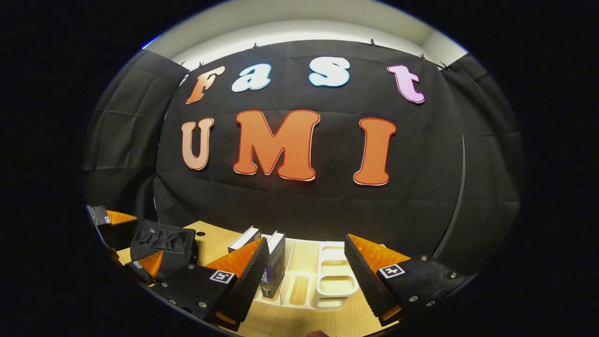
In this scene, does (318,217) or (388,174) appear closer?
(388,174)

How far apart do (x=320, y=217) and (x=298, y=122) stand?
460mm

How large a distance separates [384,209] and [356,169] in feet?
0.834

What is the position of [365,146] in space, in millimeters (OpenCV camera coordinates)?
(251, -112, 530)

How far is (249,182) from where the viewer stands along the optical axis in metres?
0.638

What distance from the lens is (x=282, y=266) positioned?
388mm

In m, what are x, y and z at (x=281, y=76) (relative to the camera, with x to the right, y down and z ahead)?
(-0.089, -0.503, 0.552)

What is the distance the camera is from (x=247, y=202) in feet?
2.184

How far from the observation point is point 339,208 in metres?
0.598

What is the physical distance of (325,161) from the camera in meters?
0.565

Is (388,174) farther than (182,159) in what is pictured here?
No

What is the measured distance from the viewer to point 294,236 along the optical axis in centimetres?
67.0

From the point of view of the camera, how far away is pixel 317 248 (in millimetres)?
419

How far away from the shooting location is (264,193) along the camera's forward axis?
2.095ft

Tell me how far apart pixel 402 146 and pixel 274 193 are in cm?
59.2

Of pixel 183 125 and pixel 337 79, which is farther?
pixel 183 125

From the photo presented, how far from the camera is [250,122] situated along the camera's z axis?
57.9 cm

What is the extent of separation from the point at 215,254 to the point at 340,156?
0.717 m

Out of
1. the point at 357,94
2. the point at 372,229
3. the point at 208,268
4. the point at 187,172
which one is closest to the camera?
the point at 208,268

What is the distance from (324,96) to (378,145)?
312 mm

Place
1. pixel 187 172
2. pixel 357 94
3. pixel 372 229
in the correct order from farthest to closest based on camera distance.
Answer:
pixel 187 172 → pixel 372 229 → pixel 357 94

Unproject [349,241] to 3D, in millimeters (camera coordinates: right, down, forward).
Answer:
(48, 76, 126)

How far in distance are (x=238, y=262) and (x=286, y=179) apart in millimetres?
515
